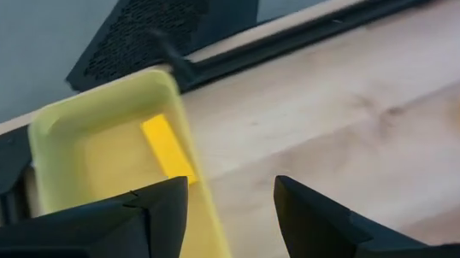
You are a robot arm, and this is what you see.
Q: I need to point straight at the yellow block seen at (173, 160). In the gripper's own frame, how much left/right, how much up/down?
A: Left 4.2 cm / down 5.3 cm
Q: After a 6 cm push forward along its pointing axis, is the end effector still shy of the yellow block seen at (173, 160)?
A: Yep
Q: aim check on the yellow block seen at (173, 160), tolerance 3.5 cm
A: Nope
